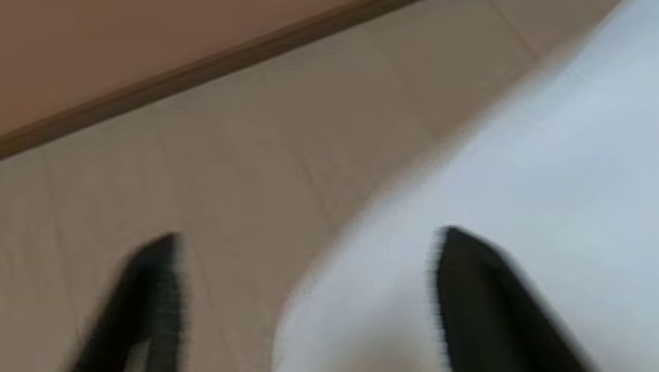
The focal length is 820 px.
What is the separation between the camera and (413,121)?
1274 millimetres

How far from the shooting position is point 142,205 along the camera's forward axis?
125.8cm

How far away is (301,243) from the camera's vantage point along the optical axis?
116.5 cm

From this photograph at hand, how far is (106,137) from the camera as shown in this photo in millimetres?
1364

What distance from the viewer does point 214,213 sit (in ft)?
4.020

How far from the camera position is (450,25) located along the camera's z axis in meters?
1.390

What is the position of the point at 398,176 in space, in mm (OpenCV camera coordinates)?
(96, -11, 1209)

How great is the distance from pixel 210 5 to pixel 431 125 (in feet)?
1.257

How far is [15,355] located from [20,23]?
482 millimetres

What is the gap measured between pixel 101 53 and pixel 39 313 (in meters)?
0.413

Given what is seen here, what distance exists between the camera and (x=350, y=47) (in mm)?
1398

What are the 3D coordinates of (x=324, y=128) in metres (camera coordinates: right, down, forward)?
(-0.012, -0.087, 1.294)

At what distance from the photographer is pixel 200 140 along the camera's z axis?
132.5cm

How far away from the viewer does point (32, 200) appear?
129.6cm

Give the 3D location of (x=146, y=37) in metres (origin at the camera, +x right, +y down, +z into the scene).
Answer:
(-0.287, -0.229, 1.277)
